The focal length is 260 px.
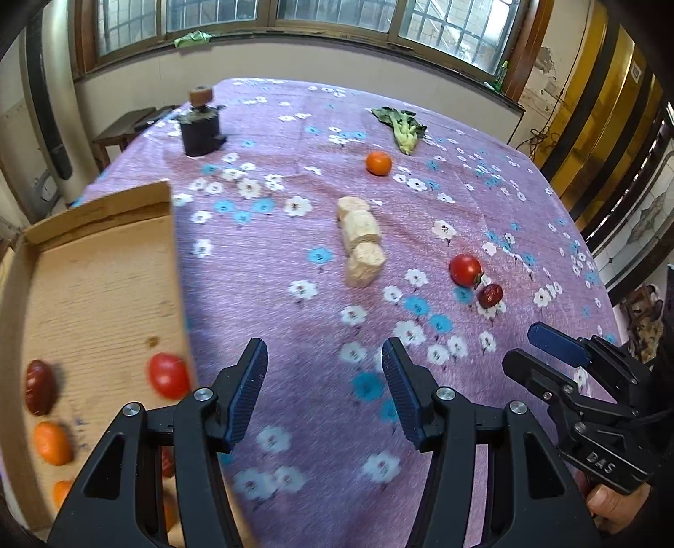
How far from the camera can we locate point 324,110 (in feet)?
1.39

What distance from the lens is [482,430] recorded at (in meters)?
0.06

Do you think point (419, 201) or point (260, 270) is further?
point (419, 201)

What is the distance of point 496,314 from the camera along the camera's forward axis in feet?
0.71

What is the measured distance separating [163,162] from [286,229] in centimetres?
21.4

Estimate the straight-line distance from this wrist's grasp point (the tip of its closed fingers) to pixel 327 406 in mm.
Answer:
57

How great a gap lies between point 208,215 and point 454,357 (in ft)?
0.85

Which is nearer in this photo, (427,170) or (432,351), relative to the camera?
(432,351)

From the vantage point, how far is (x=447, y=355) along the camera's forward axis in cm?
18.6

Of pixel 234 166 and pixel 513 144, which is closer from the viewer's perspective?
pixel 234 166

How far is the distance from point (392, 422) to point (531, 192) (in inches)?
21.49

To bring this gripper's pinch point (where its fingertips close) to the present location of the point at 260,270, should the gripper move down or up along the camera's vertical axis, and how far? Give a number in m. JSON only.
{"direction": "up", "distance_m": 0.039}

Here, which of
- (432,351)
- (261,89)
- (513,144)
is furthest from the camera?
(513,144)

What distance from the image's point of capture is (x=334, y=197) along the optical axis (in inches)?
10.46

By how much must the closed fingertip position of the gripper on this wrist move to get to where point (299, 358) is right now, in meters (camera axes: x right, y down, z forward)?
(-0.017, 0.022, 0.042)

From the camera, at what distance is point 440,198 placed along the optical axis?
30.5 centimetres

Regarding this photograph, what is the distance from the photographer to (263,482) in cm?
12.1

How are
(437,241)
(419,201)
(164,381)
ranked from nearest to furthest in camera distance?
(164,381) → (437,241) → (419,201)

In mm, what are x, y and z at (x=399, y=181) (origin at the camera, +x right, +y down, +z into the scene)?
(99, -124, 311)

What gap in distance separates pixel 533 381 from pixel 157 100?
178.9 cm

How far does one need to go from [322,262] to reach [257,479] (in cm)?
17.6

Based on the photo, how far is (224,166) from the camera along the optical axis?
28.3 cm

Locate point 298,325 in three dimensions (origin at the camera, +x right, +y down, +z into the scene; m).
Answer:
(-0.019, 0.036, 0.186)

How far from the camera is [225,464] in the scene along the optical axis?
0.404 ft

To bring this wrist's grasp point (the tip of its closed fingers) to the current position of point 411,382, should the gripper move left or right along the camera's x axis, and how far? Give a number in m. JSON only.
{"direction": "right", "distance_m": 0.031}

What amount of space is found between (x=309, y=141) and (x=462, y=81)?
45.49 inches

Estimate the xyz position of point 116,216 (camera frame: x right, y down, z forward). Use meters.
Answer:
(-0.210, -0.060, 0.195)
